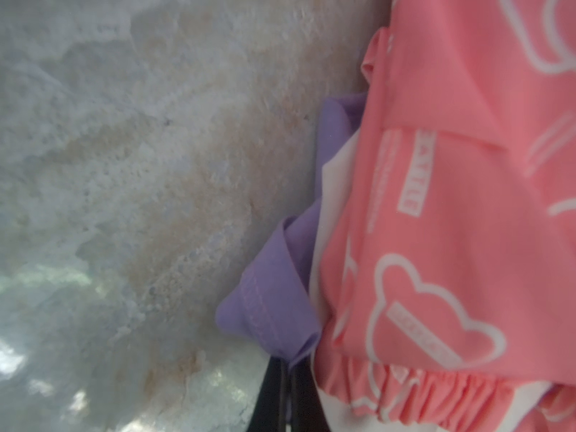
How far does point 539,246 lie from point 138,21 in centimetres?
12.0

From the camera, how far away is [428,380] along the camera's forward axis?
3.17 inches

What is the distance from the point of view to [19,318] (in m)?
0.069

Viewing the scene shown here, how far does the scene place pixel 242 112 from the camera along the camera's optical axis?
9.4 centimetres

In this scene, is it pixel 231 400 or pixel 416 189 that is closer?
pixel 416 189

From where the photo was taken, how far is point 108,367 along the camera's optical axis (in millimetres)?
80

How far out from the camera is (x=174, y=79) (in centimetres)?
8.3

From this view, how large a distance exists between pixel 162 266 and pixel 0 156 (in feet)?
0.164

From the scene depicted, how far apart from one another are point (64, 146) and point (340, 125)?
92 millimetres

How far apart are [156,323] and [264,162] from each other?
6.9 centimetres

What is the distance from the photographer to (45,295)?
7.1 cm

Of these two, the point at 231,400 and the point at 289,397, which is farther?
the point at 231,400

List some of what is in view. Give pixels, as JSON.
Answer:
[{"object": "cloth", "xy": [268, 299]}]

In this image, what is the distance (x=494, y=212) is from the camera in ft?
0.166

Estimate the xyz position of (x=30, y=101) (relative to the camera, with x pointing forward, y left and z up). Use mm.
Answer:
(67, 71, 30)

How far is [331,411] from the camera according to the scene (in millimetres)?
90

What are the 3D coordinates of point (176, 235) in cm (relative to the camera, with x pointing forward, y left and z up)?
(8.6, 4.0, -0.7)

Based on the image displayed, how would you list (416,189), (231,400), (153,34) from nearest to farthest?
(416,189) → (153,34) → (231,400)
